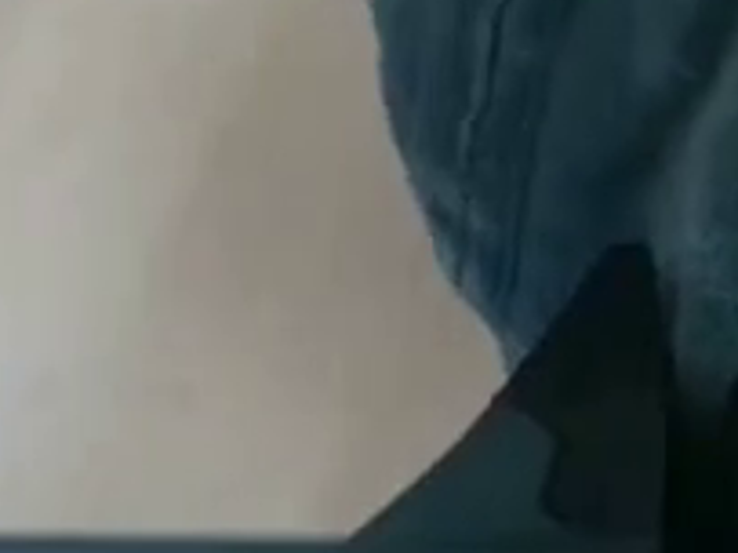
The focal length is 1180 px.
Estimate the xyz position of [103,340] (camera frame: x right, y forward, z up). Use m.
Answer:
(-0.051, 0.247, -0.012)

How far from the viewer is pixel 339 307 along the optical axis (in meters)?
0.25

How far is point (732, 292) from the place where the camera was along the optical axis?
0.09 m

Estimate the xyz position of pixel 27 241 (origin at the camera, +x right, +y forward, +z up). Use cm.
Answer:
(-6.7, 24.9, 0.8)

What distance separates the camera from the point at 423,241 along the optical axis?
0.26 m

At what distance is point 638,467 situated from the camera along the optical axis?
2.72 inches

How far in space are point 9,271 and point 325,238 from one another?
0.204ft

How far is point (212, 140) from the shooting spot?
0.26 metres

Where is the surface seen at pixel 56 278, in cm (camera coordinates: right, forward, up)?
(-6.1, 24.8, 0.1)

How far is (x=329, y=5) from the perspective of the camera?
268 millimetres

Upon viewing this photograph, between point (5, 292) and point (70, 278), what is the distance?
0.01 m

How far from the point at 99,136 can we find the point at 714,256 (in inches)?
7.15

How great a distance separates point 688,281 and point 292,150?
171 millimetres

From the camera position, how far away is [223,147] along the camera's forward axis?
25.8 cm

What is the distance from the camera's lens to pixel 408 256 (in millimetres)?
257

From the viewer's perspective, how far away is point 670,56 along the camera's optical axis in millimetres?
106

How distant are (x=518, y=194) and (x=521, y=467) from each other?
0.05 meters
